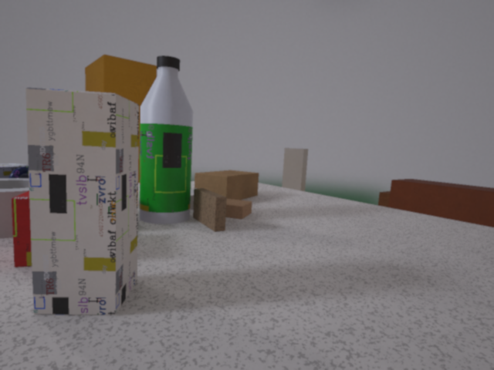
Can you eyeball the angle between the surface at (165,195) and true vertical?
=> 0 degrees
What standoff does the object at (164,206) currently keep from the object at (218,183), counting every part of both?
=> 11.3 centimeters
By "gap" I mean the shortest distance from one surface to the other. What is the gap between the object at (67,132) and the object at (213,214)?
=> 14.9 centimeters
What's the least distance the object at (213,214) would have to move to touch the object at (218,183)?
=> 11.5 centimeters
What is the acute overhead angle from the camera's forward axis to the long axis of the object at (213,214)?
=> 31 degrees
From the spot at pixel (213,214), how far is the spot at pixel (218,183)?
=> 18.8 centimeters
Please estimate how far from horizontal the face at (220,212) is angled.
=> 90 degrees
